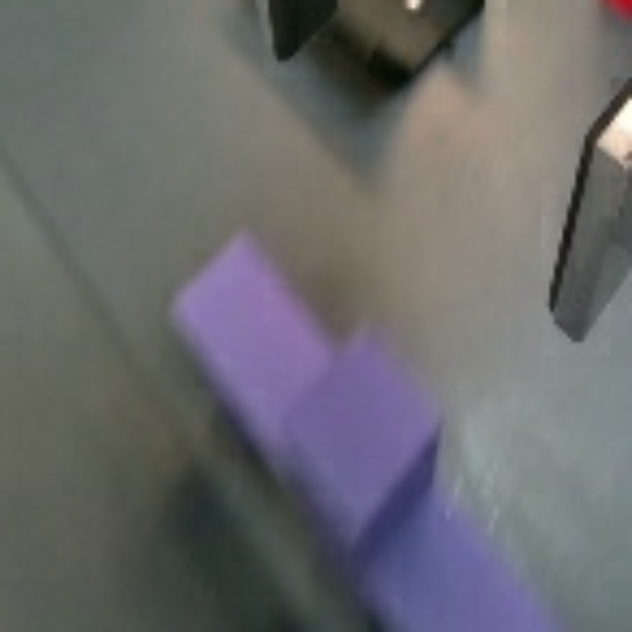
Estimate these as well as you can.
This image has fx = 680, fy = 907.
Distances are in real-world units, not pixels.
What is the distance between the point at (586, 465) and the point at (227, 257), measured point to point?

Roughly 15.5cm.

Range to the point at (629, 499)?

The depth is 25.8cm.

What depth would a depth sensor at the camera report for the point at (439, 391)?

About 28.3cm from the camera.

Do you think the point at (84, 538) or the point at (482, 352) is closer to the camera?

Looks like the point at (84, 538).

